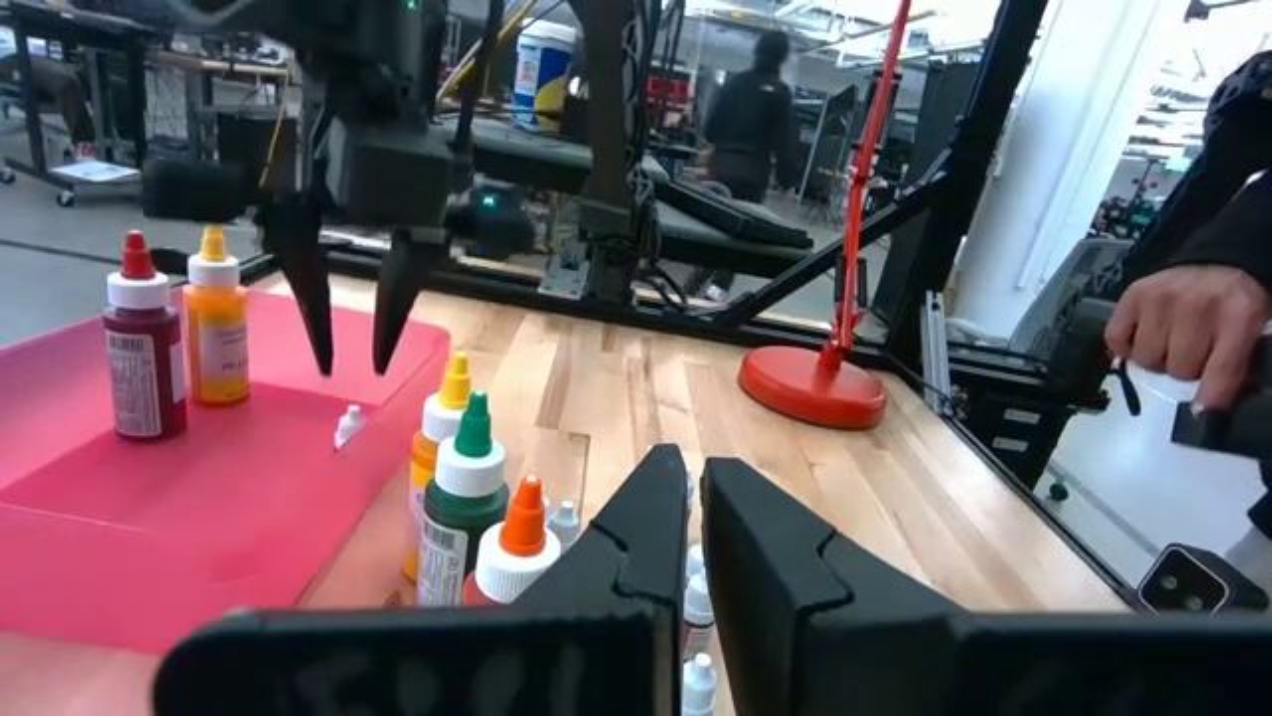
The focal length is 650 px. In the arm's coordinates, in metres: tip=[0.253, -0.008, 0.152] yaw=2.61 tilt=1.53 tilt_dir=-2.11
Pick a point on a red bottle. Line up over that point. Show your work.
Red bottle: at (138, 341)
Spot straight below the gripper: below the picture
Offset right in the picture ≈ -0.286 m
Offset up in the picture ≈ 0.252 m
Picture right, in the arm's axes = (cos(yaw), sin(yaw)) = (cos(2.61), sin(2.61)) = (-0.862, 0.507)
Picture up, in the arm's axes = (-sin(yaw), cos(yaw)) = (-0.507, -0.862)
Move = offset right · picture right + offset up · picture up = -0.286 · (-0.862, 0.507) + 0.252 · (-0.507, -0.862) = (0.119, -0.362) m
Target = tip + move = (0.253, -0.008) + (0.119, -0.362) = (0.372, -0.370) m
Length of the move = √(0.119² + (-0.362)²) = 0.381 m
Lined up before the move (within 0.02 m)? 0.381 ≥ 0.02, so no
